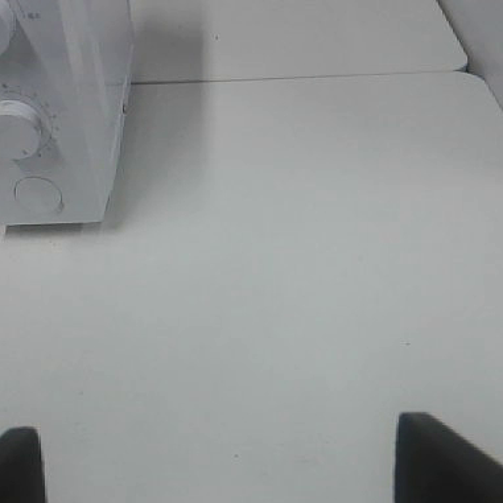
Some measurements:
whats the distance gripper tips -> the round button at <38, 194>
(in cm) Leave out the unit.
40.8
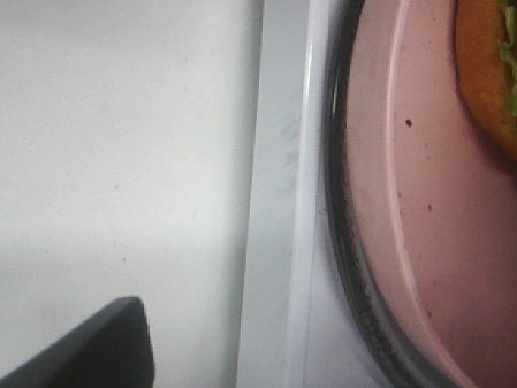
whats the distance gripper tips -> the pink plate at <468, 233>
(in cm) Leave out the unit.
11.6
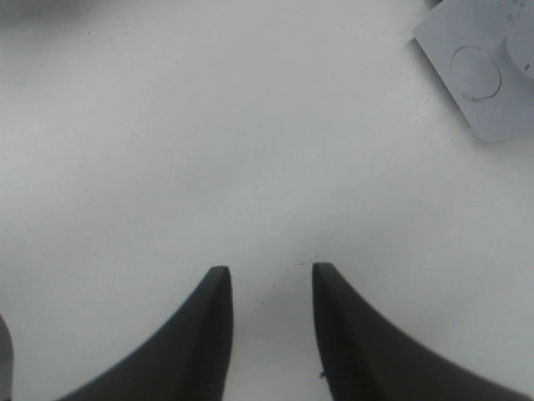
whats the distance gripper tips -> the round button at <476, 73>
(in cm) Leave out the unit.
19.6
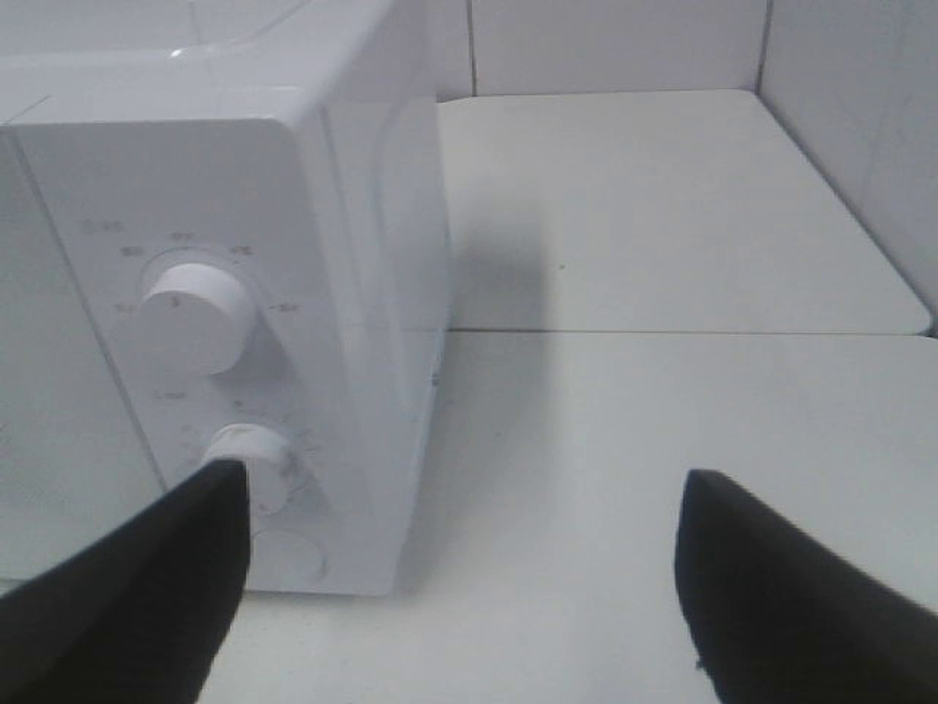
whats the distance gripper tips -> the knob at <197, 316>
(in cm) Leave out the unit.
15.6
